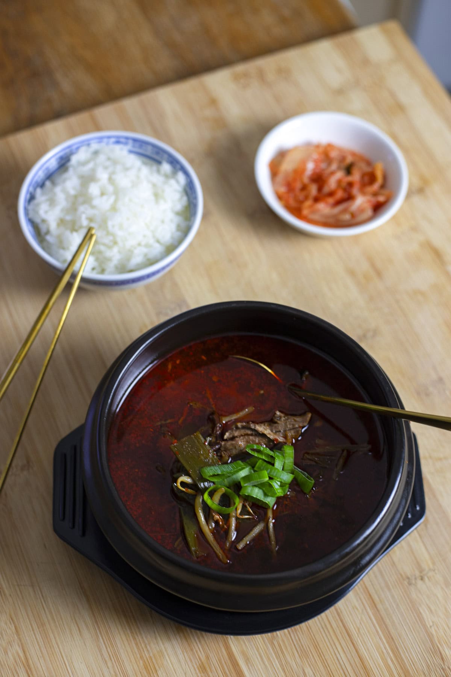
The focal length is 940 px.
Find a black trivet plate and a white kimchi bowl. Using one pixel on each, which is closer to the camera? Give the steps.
Black trivet plate: at (151, 594), depth ≈ 49.4 cm
White kimchi bowl: at (338, 137), depth ≈ 67.2 cm
Comparison: 49.4 < 67.2
Answer: black trivet plate
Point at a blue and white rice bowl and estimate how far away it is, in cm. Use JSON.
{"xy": [136, 149], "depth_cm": 63.6}
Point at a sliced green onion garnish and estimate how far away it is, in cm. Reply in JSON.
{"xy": [221, 469], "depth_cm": 49.5}
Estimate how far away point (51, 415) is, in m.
0.574
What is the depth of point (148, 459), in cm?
51.1
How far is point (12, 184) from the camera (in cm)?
65.5
